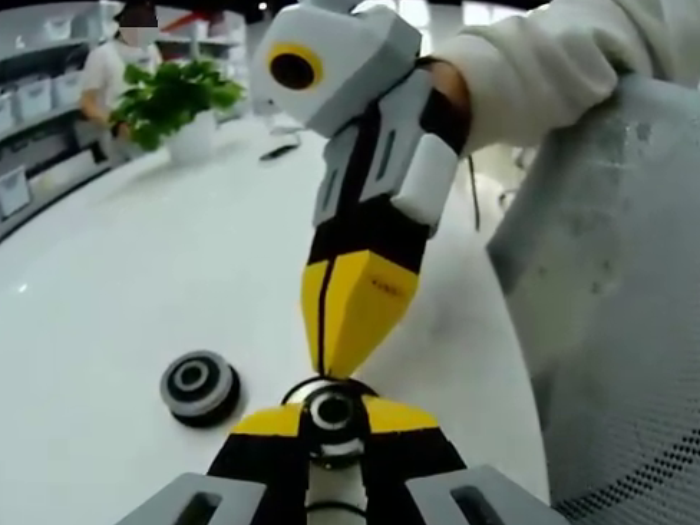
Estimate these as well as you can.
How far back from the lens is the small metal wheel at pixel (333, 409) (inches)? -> approximately 5 in
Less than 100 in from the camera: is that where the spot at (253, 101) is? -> no
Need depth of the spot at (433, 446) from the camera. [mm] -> approximately 71 mm
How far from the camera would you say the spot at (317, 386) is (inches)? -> approximately 5 in
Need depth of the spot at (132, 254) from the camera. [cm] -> approximately 29 cm
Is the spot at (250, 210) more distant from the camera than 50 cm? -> no
